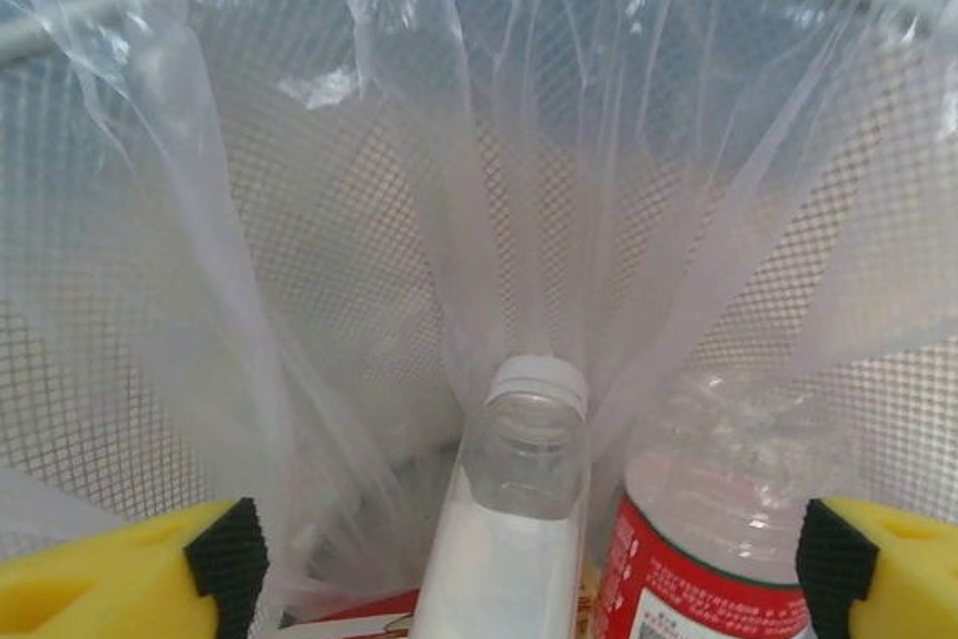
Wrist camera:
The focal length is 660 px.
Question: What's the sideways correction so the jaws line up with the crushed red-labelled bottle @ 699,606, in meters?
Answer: 0.047 m to the right

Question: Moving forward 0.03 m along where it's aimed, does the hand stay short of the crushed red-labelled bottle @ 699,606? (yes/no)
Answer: yes

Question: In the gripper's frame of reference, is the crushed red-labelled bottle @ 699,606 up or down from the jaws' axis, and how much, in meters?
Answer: 0.081 m down

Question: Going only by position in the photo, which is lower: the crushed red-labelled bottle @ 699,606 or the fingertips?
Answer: the crushed red-labelled bottle @ 699,606

